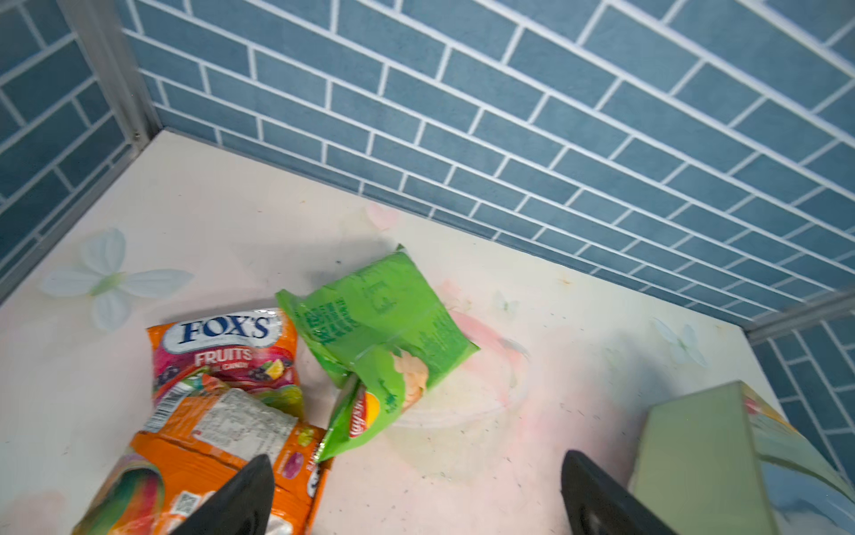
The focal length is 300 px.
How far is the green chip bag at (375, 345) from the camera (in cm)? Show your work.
True size ~ 12.8 cm
Edge pixels: (349, 274), (401, 413)
Apparent size = sqrt((401 - 349)**2 + (413 - 274)**2) = 148 px
Distance from the camera = focal length * true size / apparent size = 300 * 12.8 / 148 = 25.9 cm
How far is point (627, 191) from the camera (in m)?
0.435
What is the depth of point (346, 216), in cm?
43.5
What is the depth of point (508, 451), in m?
0.354
